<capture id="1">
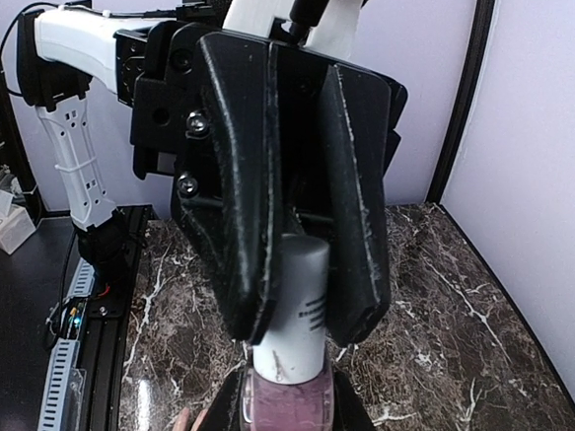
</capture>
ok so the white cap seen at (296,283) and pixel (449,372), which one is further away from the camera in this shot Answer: Pixel (449,372).
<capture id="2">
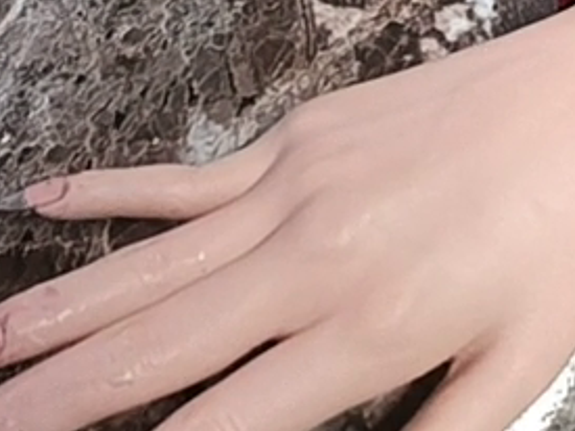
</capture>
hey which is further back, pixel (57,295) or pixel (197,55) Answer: Pixel (197,55).
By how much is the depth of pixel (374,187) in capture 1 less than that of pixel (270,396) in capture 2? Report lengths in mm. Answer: 65 mm.
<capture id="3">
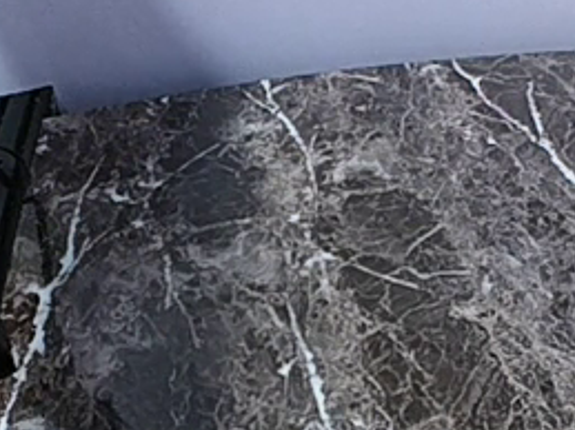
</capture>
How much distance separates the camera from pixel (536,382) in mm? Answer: ~378 mm.
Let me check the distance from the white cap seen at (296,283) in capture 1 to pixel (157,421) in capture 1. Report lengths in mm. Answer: ~443 mm.
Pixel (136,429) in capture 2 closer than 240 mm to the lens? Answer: Yes.
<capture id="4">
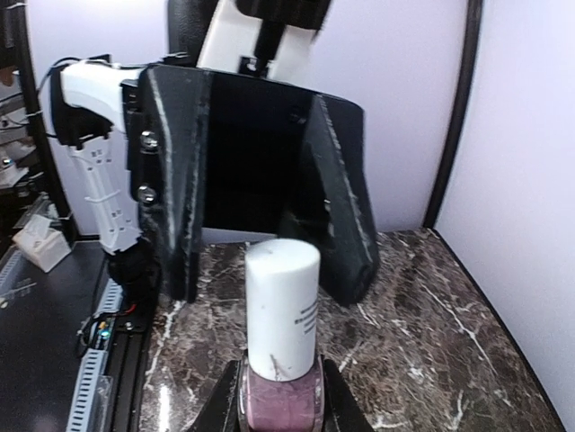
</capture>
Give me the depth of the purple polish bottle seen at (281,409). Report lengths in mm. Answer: ~61 mm.
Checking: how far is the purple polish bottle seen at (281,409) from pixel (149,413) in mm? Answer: ~460 mm.
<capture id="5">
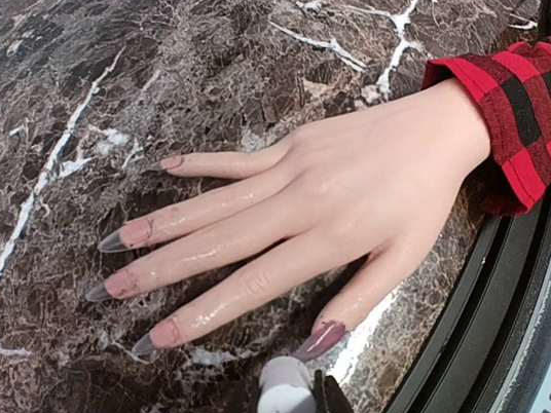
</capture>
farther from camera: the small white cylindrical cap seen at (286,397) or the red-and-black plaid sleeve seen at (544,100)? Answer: The red-and-black plaid sleeve.
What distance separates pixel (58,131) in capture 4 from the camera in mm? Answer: ~347 mm.
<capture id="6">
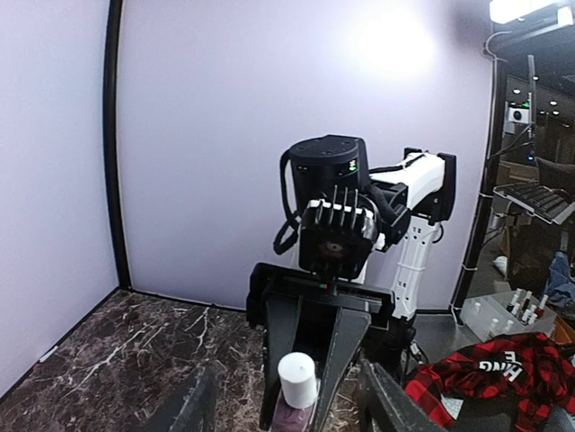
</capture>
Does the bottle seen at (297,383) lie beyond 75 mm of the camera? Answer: Yes.
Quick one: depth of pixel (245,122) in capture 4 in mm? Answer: ~117 mm.
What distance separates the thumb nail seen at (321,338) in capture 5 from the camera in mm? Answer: ~130 mm.
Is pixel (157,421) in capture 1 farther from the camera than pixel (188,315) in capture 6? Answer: No.
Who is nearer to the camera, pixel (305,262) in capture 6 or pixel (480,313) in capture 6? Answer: Pixel (305,262) in capture 6.
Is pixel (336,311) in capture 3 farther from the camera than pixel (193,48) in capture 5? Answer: Yes.
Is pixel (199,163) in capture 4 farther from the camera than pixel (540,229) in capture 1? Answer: No.
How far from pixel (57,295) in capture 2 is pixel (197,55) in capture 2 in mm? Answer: ~83 mm.
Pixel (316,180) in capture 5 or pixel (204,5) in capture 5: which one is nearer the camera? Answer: Pixel (316,180) in capture 5.
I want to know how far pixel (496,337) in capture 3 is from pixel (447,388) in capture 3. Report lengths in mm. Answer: ~46 mm.
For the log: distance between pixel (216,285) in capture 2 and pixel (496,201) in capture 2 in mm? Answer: ~61 mm.
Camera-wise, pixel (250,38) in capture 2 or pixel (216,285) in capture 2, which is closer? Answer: Pixel (216,285) in capture 2.
